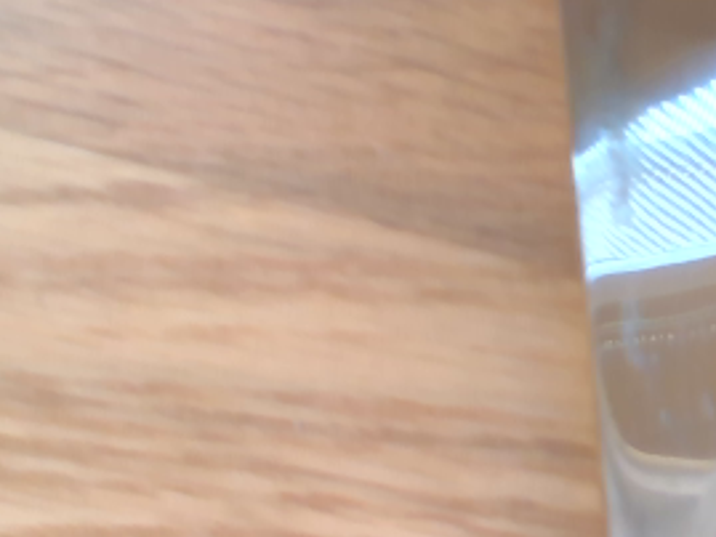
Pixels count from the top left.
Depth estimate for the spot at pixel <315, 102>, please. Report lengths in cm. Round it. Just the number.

15

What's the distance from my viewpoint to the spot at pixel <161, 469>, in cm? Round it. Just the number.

15

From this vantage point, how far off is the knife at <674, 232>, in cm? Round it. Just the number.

14

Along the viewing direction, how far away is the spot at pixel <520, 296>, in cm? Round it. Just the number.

14

